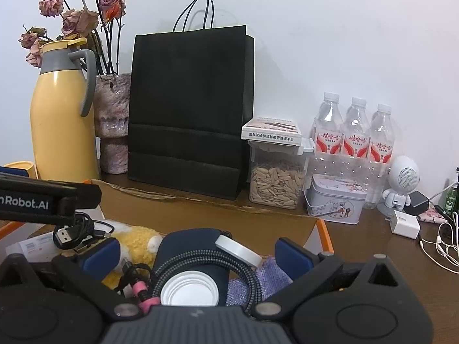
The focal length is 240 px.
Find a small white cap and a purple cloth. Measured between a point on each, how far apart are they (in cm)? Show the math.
Small white cap: at (225, 243), depth ≈ 17.9 cm
Purple cloth: at (272, 277), depth ≈ 17.1 cm
Gap across the image ≈ 4.6 cm
Depth gap = 17.9 - 17.1 = 0.8 cm
Straight-line distance = √(gap across the image² + depth gap²) = √(4.6² + 0.8²) = 4.7 cm
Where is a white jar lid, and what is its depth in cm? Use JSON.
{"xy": [189, 287], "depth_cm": 16.2}
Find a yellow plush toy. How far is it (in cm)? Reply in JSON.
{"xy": [138, 242], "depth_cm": 22.9}
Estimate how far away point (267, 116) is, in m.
0.506
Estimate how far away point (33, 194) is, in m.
0.110
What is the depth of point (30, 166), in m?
0.397
